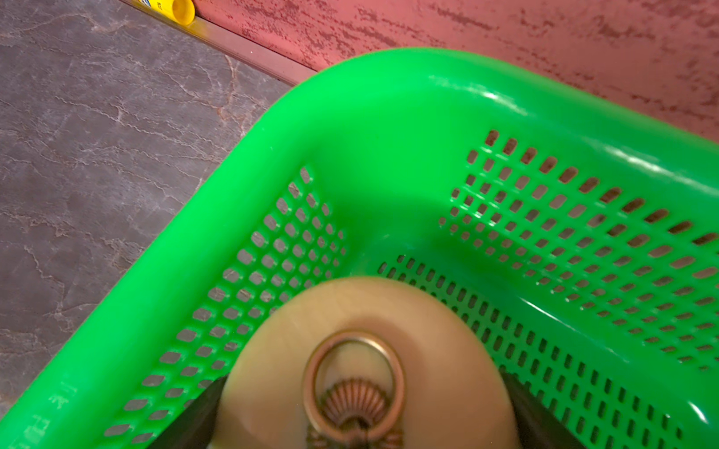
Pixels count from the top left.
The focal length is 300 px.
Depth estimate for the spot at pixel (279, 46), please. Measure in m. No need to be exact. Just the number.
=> 0.28
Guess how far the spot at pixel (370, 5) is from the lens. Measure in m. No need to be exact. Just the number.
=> 0.19
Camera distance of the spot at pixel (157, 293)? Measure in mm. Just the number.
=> 96
